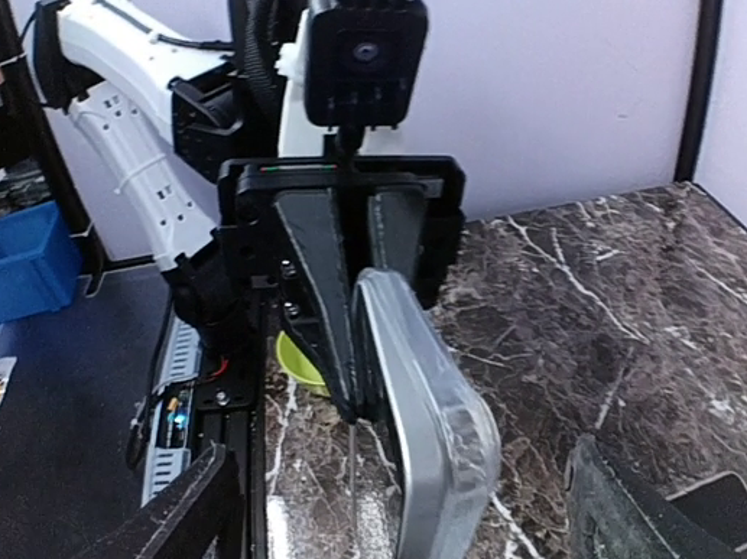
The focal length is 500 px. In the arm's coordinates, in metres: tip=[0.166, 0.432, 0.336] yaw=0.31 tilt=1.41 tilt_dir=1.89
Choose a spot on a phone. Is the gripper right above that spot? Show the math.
Phone: pixel (721, 504)
Spot straight below the gripper: (406, 474)
Error right in the picture: about 0.261 m
Error up in the picture: about 0.080 m (measured in the arm's xy plane; from this camera angle, the point appears below the landing spot)
Picture right, in the arm's axes = (cos(yaw), sin(yaw)) = (cos(0.31), sin(0.31)) = (0.952, 0.305)
Picture up, in the arm's axes = (-sin(yaw), cos(yaw)) = (-0.305, 0.952)
Move = error right * picture right + error up * picture up = 0.261 * (0.952, 0.305) + 0.080 * (-0.305, 0.952) = (0.224, 0.156) m
Goal = tip + move = (0.166, 0.432) + (0.224, 0.156) = (0.390, 0.588) m
Length of the move = sqrt(0.224^2 + 0.156^2) = 0.273 m
Lined up (within 0.02 m)? 0.273 >= 0.02, so no
